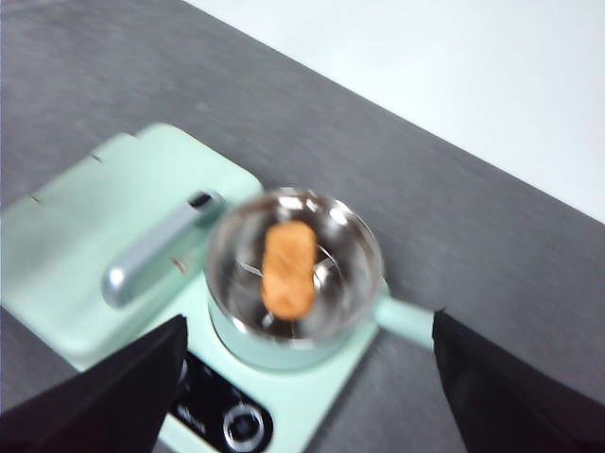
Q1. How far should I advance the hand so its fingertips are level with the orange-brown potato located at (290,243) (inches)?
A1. 9.6 in more.

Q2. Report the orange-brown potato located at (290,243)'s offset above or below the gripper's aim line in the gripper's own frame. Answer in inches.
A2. You'd move 3.2 in down.

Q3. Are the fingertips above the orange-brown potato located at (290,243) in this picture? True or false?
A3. False.

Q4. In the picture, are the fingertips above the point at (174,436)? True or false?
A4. True.

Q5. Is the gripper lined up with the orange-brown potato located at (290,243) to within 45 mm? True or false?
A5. False.

